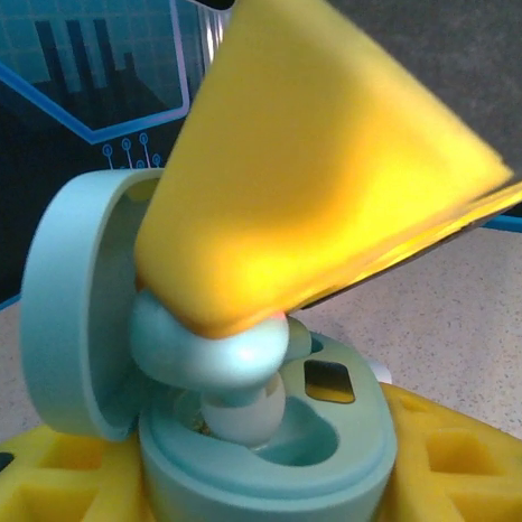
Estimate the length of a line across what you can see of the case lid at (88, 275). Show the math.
Real size ≈ 3.4 cm
Opposite edges: (79, 434), (94, 171)
Size in pixels = √((94 - 79)² + (434 - 171)²) = 263 px
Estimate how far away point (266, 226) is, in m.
0.046
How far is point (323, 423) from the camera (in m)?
0.064
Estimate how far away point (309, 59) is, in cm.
4.2
